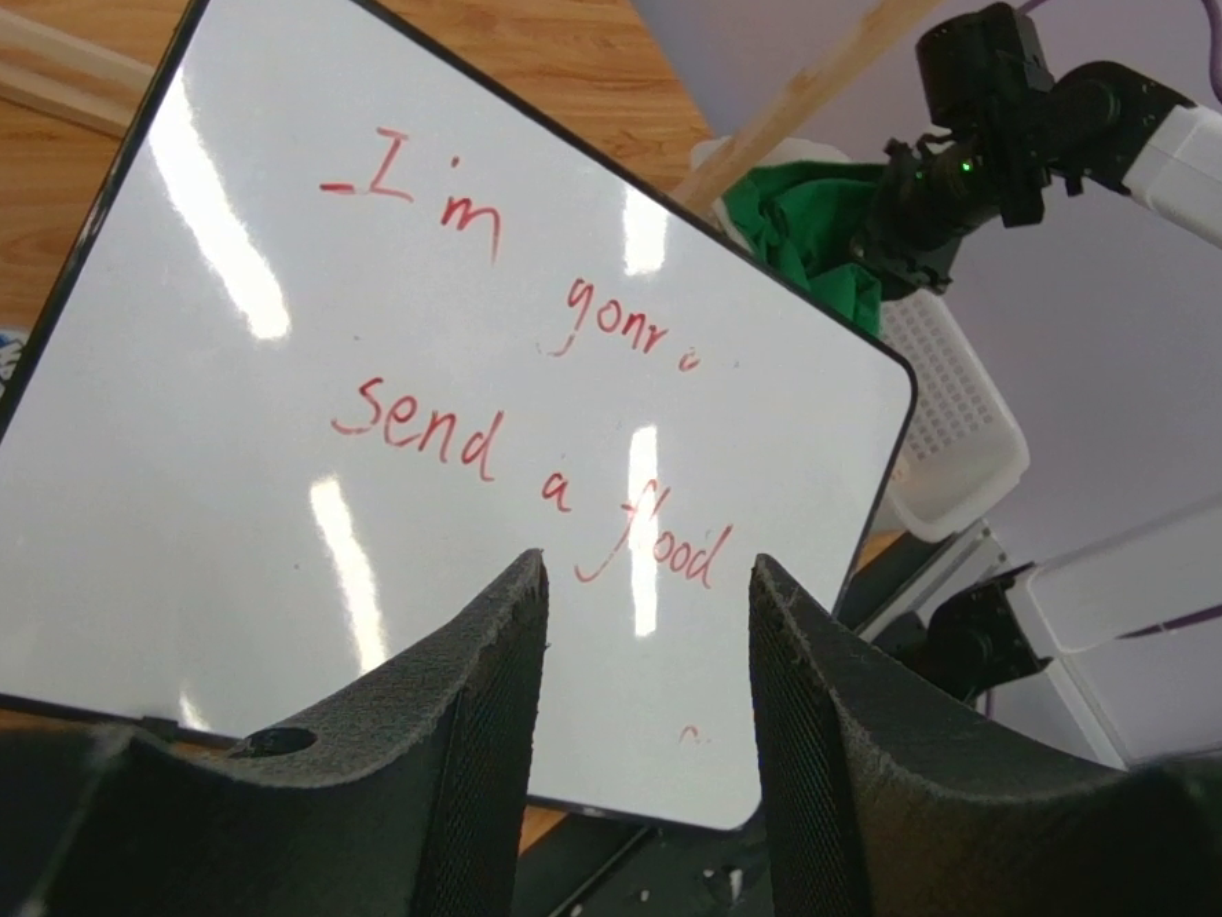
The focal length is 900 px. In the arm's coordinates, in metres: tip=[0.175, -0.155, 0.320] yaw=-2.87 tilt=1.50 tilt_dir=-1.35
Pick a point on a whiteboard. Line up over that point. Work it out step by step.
Whiteboard: at (409, 361)
Spot straight below the gripper: (179, 856)
Offset right in the picture ≈ 0.009 m
Offset up in the picture ≈ 0.176 m
Picture right, in the arm's axes = (cos(yaw), sin(yaw)) = (cos(-2.87), sin(-2.87)) = (-0.963, -0.268)
Picture up, in the arm's axes = (-sin(yaw), cos(yaw)) = (0.268, -0.963)
Move = offset right × picture right + offset up × picture up = 0.009 × (-0.963, -0.268) + 0.176 × (0.268, -0.963) = (0.039, -0.172) m
Goal = tip + move = (0.175, -0.155) + (0.039, -0.172) = (0.214, -0.327) m
Length of the move = √(0.039² + (-0.172)²) = 0.176 m
Lined up before moving (within 0.02 m)? 0.176 ≥ 0.02, so no
